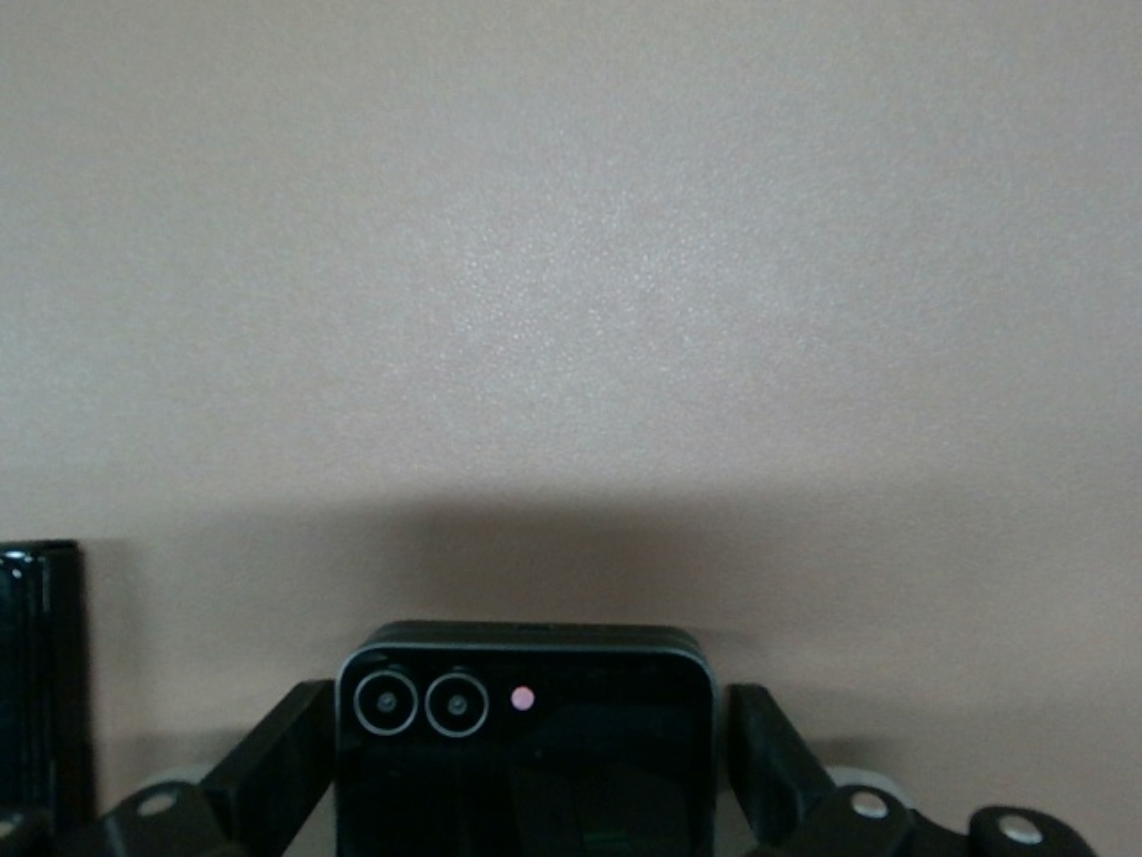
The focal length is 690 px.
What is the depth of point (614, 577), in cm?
14.1
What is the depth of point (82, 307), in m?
0.141
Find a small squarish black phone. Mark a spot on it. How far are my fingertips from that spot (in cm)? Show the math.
Where the fingertips would meet: pixel (533, 697), depth ≈ 16.4 cm
Small squarish black phone: pixel (496, 740), depth ≈ 12.7 cm
Ahead = object depth − fingertip depth = 12.7 − 16.4 = -3.7 cm
Right of the fingertips ≈ -0.4 cm
Down from the fingertips ≈ -0.6 cm
Distance = √(ahead² + right² + down²) = √((-3.7)² + (-0.4)² + (-0.6)²) = 3.8 cm
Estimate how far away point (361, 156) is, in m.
0.140
